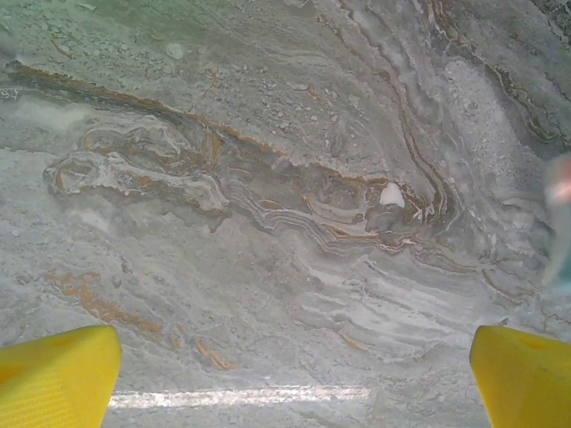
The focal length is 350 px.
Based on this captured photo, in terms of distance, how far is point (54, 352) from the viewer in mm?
75

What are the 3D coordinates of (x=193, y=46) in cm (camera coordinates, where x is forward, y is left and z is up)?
(22.2, 6.2, 10.7)

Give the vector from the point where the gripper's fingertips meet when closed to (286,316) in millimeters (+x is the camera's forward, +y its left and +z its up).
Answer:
(145, 3, -34)

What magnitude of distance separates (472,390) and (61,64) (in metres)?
0.373

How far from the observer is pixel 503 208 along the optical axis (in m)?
0.296

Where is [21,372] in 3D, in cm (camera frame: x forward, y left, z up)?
(6.8, 5.2, -3.1)

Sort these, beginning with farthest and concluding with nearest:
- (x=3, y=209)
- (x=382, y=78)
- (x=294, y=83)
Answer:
(x=382, y=78)
(x=294, y=83)
(x=3, y=209)

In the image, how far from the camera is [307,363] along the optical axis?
24.1 cm

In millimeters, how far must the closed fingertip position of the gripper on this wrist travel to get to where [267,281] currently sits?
142

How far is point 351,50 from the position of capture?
255 mm

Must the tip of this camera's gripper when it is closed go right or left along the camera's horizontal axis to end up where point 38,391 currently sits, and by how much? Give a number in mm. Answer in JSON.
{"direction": "left", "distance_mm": 49}

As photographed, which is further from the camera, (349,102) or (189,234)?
(349,102)

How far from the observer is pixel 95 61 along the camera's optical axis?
8.08 inches

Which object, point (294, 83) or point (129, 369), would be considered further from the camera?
point (294, 83)

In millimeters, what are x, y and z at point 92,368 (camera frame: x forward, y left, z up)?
(83, 47, -37)

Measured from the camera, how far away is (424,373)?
26.9 cm

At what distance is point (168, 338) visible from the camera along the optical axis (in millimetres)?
215

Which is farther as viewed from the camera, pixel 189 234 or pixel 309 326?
pixel 309 326

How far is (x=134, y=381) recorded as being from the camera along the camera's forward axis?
0.209m

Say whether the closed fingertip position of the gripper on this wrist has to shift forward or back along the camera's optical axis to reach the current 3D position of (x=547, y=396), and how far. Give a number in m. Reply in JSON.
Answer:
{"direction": "back", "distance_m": 0.026}

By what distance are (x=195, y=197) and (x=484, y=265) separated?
23.7 cm

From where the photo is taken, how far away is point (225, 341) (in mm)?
225

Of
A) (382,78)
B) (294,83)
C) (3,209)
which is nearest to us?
(3,209)

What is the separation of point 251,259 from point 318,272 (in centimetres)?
4.8

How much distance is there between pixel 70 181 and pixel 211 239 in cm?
8.7

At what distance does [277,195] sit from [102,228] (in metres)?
0.110

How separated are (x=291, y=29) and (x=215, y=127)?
0.089m
